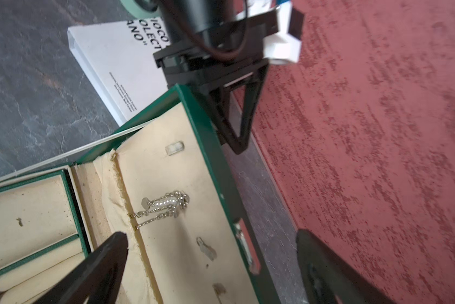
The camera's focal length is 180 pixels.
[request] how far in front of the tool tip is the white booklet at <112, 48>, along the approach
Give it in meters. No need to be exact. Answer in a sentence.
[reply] The axial distance from the jaws to the white booklet at <112, 48> is 0.24 m.
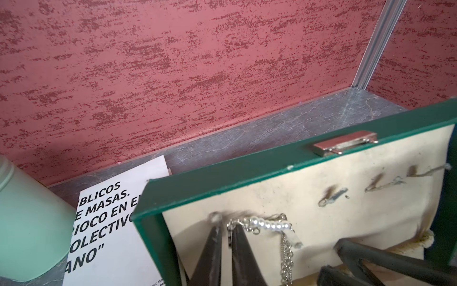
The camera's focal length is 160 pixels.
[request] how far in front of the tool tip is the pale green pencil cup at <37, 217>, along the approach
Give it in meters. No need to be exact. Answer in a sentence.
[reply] The axial distance from the jaws to the pale green pencil cup at <37, 217> is 0.09 m.
